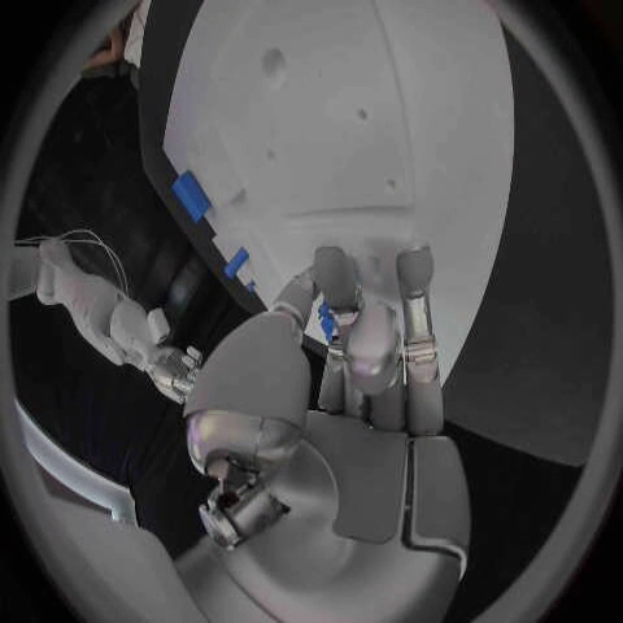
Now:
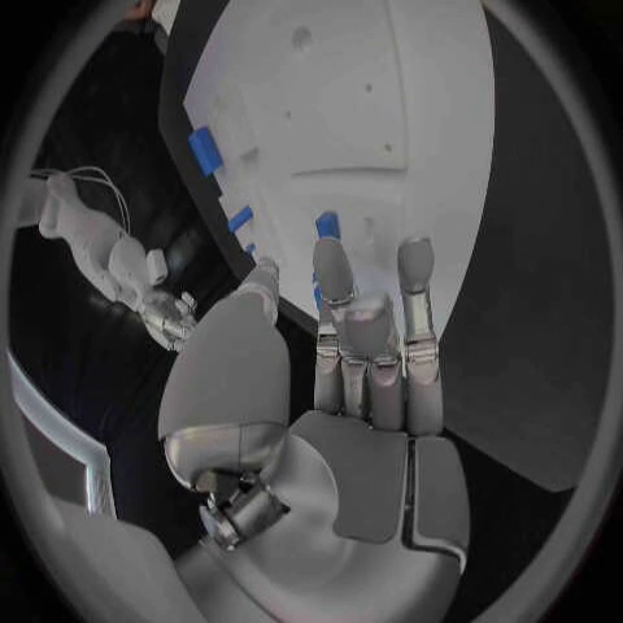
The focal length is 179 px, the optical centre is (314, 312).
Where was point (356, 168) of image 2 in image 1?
[356, 205]
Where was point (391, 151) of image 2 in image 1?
[395, 187]
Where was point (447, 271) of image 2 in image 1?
[460, 298]
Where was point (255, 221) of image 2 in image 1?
[252, 261]
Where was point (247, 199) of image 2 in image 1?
[241, 240]
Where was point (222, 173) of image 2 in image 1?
[212, 214]
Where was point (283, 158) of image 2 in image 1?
[274, 200]
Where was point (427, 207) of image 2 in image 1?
[438, 239]
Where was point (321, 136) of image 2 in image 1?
[314, 175]
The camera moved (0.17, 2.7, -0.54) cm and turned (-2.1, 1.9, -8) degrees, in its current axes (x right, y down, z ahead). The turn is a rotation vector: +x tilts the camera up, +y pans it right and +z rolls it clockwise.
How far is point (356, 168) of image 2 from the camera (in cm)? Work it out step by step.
Match in image 1: (356, 205)
Lens distortion: too large to triangulate
Depth ~ 10.7 cm
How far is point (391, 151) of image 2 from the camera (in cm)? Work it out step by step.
Match in image 1: (395, 187)
Lens distortion: too large to triangulate
Depth ~ 8.2 cm
